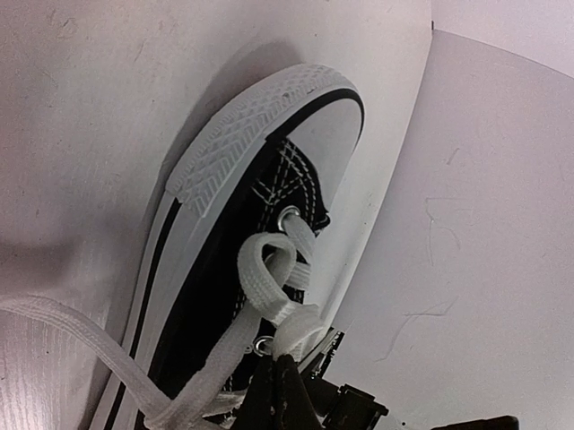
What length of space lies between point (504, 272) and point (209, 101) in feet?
2.13

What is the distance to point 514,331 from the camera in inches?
18.77

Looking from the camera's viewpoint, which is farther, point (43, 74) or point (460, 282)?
point (460, 282)

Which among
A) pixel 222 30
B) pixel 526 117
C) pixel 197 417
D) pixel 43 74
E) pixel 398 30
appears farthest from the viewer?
pixel 526 117

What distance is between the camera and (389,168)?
0.53 meters

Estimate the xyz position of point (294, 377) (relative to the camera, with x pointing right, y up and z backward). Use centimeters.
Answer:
(0.4, -4.7, -7.6)

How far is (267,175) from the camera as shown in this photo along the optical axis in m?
0.10

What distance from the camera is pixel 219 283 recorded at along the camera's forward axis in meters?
0.09

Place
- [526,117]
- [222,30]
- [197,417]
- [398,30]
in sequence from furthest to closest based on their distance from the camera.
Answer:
[526,117] > [398,30] > [222,30] > [197,417]

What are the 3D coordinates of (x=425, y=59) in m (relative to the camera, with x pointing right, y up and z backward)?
(0.305, 0.313, -0.535)

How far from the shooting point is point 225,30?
0.312ft

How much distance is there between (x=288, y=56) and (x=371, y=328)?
595mm

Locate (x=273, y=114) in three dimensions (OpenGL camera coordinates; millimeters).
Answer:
(-2, 31, -96)

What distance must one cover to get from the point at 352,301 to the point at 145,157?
1.956ft

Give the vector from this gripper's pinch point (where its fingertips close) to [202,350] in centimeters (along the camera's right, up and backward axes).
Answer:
(-2.7, 0.3, -0.2)

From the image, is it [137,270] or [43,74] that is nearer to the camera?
[43,74]

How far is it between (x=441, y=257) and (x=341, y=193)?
385 mm

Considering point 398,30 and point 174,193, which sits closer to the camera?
point 174,193

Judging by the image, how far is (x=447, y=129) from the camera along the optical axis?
0.56 metres

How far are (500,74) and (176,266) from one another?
29.95 inches

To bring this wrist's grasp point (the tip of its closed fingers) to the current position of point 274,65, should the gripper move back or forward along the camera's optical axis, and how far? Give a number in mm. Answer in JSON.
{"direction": "forward", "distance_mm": 35}

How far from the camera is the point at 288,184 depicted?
0.10m

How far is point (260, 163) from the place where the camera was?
94 mm

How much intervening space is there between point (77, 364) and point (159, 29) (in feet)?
0.38

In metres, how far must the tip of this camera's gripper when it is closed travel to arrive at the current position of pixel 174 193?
0.07

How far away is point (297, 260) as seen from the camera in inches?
4.17

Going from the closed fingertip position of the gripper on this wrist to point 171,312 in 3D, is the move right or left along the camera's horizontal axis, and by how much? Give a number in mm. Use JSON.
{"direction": "left", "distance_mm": 34}
